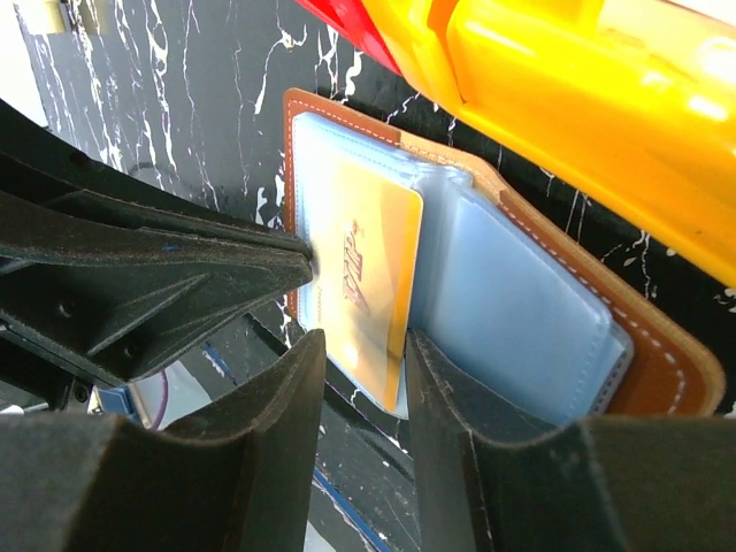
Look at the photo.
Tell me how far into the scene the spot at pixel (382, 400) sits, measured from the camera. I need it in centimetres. 17 cm
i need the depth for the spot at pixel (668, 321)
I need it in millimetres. 91 mm
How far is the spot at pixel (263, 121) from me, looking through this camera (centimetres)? 19 cm
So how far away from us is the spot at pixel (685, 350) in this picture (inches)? 3 in
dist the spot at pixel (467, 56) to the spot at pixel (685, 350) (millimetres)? 70 mm
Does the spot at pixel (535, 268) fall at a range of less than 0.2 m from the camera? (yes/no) Yes
